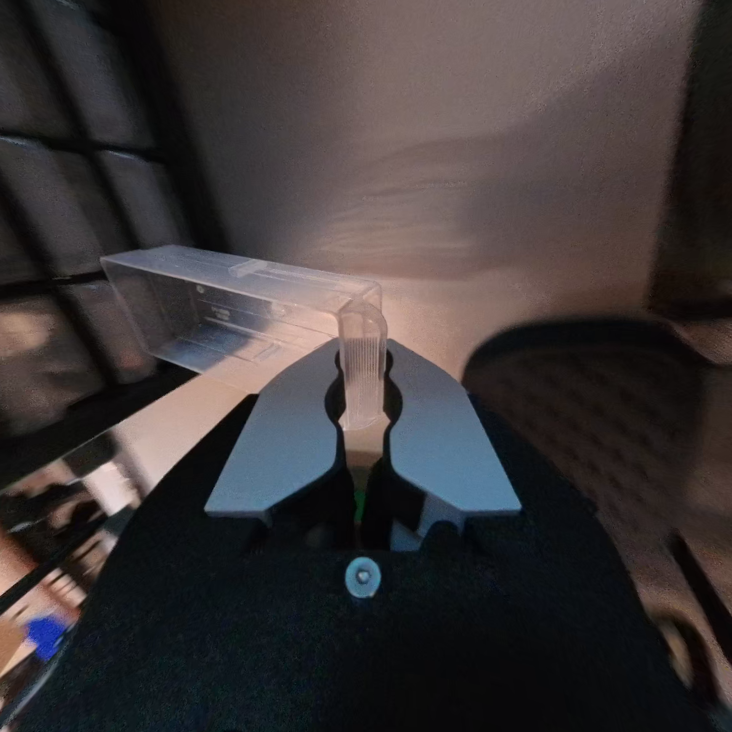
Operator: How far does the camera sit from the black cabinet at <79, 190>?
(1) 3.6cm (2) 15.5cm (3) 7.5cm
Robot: (2)
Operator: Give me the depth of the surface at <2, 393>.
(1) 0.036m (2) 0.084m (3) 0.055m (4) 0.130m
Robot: (4)
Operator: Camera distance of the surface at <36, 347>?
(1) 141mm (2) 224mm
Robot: (1)
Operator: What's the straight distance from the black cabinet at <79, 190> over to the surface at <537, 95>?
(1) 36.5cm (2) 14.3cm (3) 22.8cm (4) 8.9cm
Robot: (3)
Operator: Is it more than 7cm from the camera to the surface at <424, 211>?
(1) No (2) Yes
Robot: (2)
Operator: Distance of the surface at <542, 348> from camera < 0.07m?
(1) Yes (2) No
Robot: (2)
